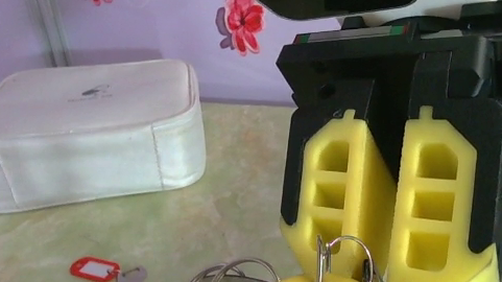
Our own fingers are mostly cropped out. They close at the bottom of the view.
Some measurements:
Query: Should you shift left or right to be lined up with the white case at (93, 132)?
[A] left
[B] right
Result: [A]
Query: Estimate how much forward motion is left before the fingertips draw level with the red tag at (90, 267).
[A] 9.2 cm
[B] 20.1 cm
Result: [B]
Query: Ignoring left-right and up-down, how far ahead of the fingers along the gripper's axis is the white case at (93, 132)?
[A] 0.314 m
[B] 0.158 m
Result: [A]
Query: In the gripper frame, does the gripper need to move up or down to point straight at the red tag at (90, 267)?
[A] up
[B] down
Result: [B]
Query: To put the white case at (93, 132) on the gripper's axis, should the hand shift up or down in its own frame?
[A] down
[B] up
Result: [A]
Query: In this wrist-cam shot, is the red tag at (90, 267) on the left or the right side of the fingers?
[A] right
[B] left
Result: [B]
